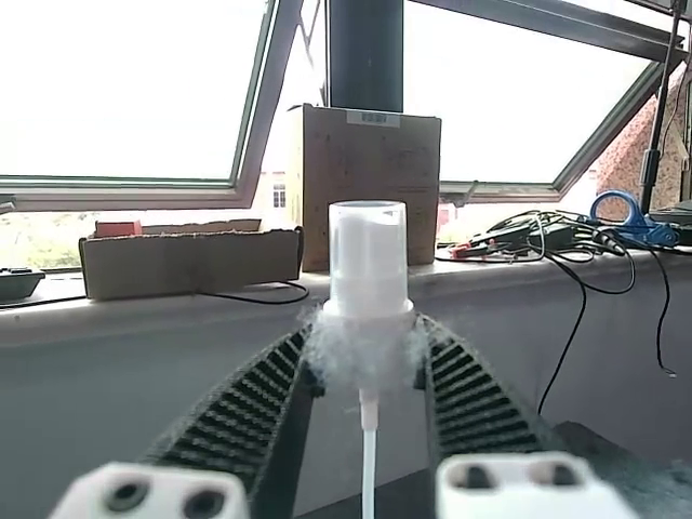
depth of the spot at pixel (371,183) (centimeters): 55.8
the spot at pixel (621,415) distance from the spot at pixel (371,183) (centimeters): 60.3
sensor-to-spot at pixel (421,60) distance (centimeters): 94.1
